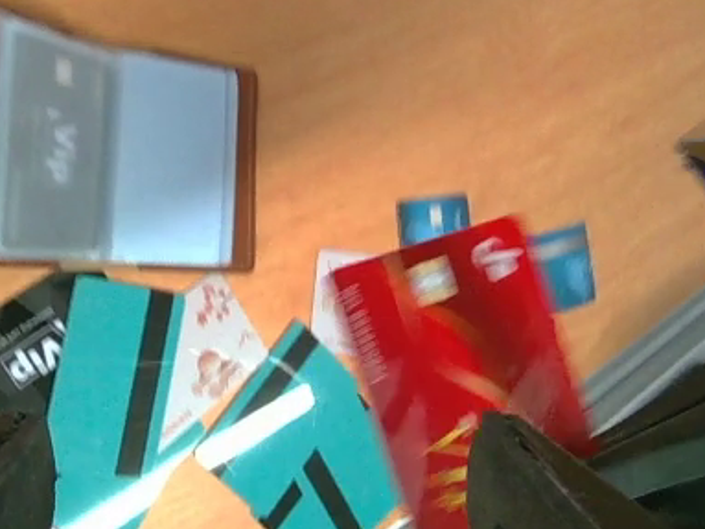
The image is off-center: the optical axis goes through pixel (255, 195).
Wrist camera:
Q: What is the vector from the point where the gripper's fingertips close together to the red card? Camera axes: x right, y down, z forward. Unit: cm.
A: [5.4, 1.4, 9.4]
